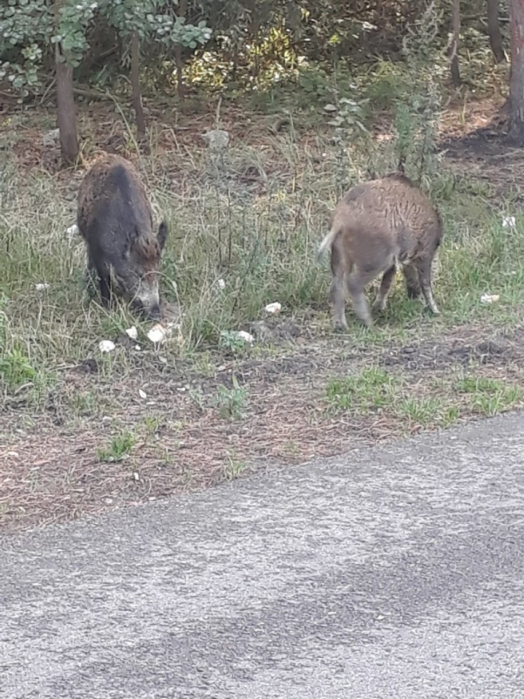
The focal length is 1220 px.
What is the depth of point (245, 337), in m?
7.711
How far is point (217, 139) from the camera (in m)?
11.859
